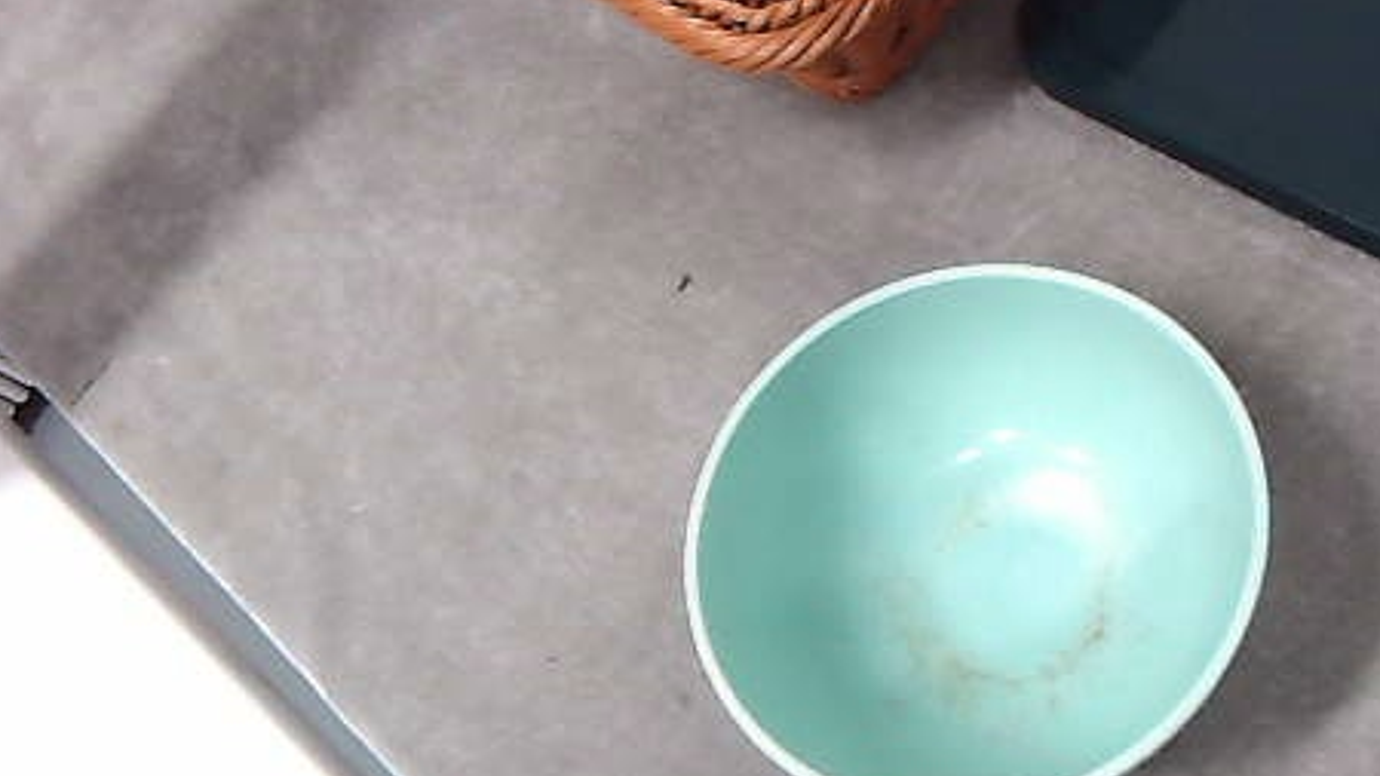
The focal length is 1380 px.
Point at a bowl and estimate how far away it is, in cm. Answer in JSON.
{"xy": [976, 522], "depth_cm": 33.1}
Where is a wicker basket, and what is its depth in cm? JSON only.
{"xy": [826, 1], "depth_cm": 32.5}
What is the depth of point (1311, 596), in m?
0.306
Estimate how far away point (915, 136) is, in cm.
37.9
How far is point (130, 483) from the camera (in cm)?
43.0
